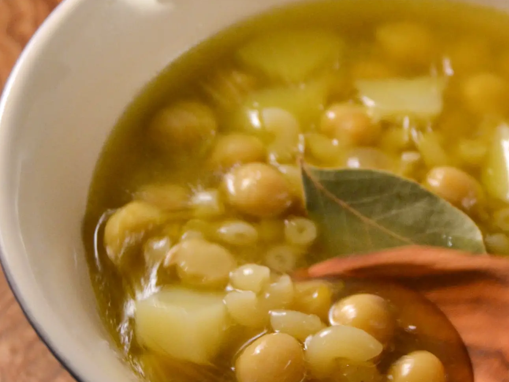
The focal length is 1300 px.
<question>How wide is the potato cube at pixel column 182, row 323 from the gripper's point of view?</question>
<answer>1.7 cm</answer>
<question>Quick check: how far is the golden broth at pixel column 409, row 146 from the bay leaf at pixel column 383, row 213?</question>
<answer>3.2 cm</answer>
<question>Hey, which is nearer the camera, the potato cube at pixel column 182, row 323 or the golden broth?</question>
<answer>the potato cube</answer>
